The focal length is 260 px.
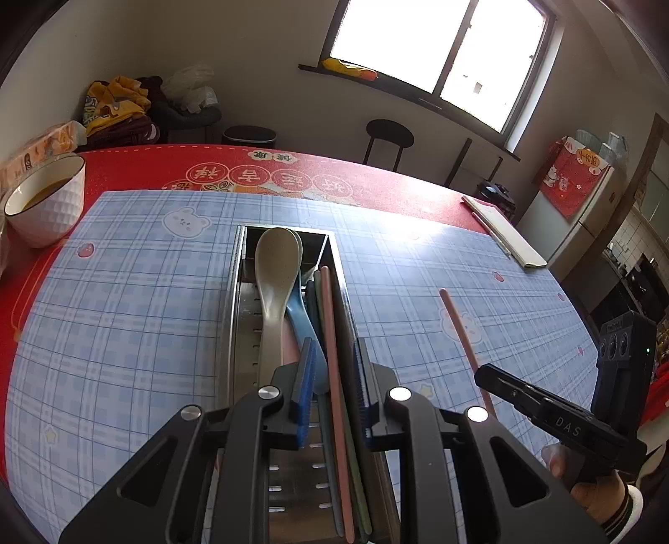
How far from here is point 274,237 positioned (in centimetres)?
21.1

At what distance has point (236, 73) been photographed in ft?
2.636

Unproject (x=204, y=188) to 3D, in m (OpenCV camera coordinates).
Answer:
(-0.189, -0.132, 0.331)

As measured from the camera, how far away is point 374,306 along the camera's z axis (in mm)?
265

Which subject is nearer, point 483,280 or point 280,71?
point 483,280

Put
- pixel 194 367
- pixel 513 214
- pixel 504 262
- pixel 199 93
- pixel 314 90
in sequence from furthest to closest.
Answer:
pixel 513 214
pixel 314 90
pixel 199 93
pixel 504 262
pixel 194 367

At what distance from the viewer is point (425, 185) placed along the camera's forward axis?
23.18 inches

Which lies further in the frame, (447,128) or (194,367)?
(447,128)

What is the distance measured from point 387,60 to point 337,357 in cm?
147.1

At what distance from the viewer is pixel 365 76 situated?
912 millimetres

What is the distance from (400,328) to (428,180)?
1.435m

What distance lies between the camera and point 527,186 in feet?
5.042

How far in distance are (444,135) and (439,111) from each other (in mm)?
154

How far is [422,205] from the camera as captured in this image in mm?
493

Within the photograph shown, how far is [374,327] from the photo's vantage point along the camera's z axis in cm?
24.4

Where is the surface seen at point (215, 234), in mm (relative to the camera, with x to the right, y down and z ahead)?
(-135, -50, 272)

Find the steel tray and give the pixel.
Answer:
[236,301]

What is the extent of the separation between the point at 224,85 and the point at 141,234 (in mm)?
1028
